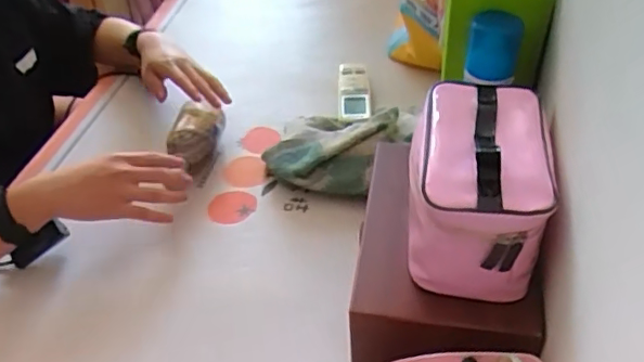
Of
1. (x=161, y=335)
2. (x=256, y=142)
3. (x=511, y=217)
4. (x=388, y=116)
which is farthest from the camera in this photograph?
(x=256, y=142)

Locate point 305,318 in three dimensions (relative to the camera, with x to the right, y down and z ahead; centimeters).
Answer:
(-1.9, 15.9, 70.8)

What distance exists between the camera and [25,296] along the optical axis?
2.432 ft

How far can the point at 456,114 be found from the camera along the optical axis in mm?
609

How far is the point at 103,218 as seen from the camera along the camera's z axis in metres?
0.737

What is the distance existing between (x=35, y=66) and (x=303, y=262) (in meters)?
0.565

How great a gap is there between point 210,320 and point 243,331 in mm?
41

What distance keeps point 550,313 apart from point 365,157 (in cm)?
33.8

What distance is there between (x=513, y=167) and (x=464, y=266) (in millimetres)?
96

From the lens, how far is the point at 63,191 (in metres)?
0.728

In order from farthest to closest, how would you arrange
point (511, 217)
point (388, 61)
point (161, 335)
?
point (388, 61)
point (161, 335)
point (511, 217)

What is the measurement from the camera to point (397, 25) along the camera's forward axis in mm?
1070

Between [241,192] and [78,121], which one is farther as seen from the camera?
[78,121]

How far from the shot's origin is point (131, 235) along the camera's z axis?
756 mm

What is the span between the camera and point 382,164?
2.434 feet

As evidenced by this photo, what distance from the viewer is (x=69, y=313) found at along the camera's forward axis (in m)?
0.727

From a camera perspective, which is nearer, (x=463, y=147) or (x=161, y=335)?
(x=463, y=147)

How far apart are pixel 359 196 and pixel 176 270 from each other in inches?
9.86

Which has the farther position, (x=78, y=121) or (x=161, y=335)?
(x=78, y=121)

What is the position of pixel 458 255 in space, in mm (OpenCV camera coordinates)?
(119, 65, 536)

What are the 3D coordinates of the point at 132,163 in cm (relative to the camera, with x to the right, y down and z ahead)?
(-23.3, -2.2, 75.2)

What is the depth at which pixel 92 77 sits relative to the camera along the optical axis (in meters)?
1.072

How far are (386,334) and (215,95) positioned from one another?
18.19 inches
